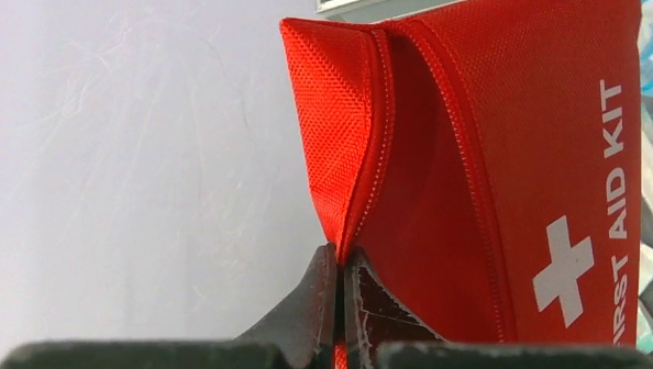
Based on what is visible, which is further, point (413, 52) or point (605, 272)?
point (605, 272)

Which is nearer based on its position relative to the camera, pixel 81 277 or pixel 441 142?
pixel 441 142

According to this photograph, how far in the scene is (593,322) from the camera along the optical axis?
0.529ft

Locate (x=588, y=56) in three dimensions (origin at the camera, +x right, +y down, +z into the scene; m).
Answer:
(0.082, -0.040, 0.145)

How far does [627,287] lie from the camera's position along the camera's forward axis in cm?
16.8

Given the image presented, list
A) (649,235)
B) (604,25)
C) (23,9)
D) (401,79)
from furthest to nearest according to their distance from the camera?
(23,9) → (649,235) → (604,25) → (401,79)

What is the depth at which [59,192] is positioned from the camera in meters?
0.585

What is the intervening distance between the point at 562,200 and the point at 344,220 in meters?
0.072

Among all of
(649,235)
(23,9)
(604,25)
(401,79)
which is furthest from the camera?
(23,9)

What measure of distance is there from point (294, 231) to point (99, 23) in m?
0.373

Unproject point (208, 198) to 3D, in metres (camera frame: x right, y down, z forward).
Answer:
(-0.161, 0.019, 0.660)

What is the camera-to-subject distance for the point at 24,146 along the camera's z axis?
57.1cm

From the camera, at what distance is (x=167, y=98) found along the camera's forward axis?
64.2cm

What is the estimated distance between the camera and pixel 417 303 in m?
0.137

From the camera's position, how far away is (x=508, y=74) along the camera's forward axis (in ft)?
0.429

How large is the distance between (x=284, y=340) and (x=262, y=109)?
2.106 feet

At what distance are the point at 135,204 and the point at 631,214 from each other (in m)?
0.578

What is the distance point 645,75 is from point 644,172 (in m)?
0.062

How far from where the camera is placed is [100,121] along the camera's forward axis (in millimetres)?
607

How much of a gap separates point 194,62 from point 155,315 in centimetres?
34.3

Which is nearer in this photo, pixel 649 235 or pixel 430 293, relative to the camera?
pixel 430 293

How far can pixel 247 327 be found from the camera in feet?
2.217

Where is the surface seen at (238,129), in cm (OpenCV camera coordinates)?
(-12.4, -7.8, 68.2)
